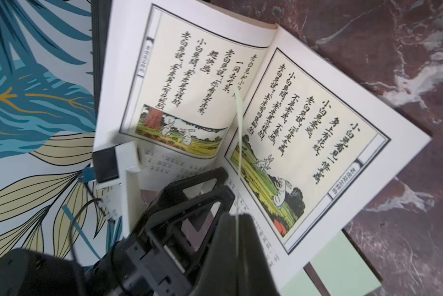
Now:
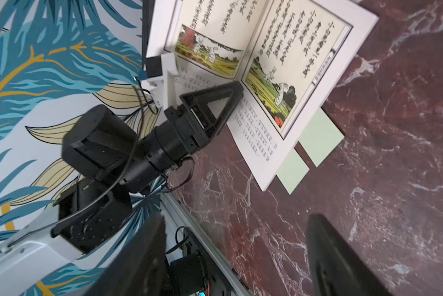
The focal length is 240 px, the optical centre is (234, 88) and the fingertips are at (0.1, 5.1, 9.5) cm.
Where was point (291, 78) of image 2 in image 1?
[296, 177]
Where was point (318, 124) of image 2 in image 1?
[339, 251]
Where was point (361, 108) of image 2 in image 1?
[406, 252]
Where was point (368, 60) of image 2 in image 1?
[415, 191]
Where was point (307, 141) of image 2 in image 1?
[324, 268]
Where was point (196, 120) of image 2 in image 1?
[172, 263]
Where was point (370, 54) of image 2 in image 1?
[417, 183]
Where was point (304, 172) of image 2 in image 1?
out of view
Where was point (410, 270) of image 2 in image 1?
out of view
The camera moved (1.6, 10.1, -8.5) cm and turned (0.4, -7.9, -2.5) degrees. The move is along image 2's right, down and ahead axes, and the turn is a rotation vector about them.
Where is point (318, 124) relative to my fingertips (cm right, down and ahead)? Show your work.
Same point in image 1: (339, 251)
Lens distortion: small
With the camera's turn undone = (339, 251) rotated by (-0.4, 7.9, 2.5) degrees = (374, 271)
Shift in y = 271 - 124 = 147 px
Pixels from centre = 271 - 88 = 183 px
Depth = (focal length * move down - pixels from centre * move ahead) / shift = (240 * 10.1 - 183 * (-8.5)) / 147 = (2424 - (-1555.5)) / 147 = 3979.5 / 147 = 27.1 cm
Right of the camera ≈ 9.5 cm
Down from the camera ≈ 3.8 cm
From the fingertips = (right, down, depth) - fingertips = (9.5, 3.8, 27.1) - (0.1, 5.1, 9.5) = (9.4, -1.3, 17.6) cm
Would the fingertips close on that exact spot? no
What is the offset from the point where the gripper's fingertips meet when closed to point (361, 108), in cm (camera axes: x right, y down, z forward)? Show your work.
Same point in image 1: (406, 252)
Lens distortion: small
With the camera's turn undone = (406, 252) rotated by (-0.4, 7.9, 2.5) degrees = (454, 283)
Shift in y = 283 - 108 = 175 px
Pixels from centre = 283 - 88 = 195 px
Depth = (focal length * move down - pixels from centre * move ahead) / shift = (240 * 10.1 - 195 * (-8.5)) / 175 = (2424 - (-1657.5)) / 175 = 4081.5 / 175 = 23.3 cm
Right of the camera ≈ 12.4 cm
Down from the camera ≈ 1.8 cm
From the fingertips = (right, down, depth) - fingertips = (12.4, 1.8, 23.3) - (0.1, 5.1, 9.5) = (12.3, -3.3, 13.8) cm
Would the fingertips close on that exact spot? no
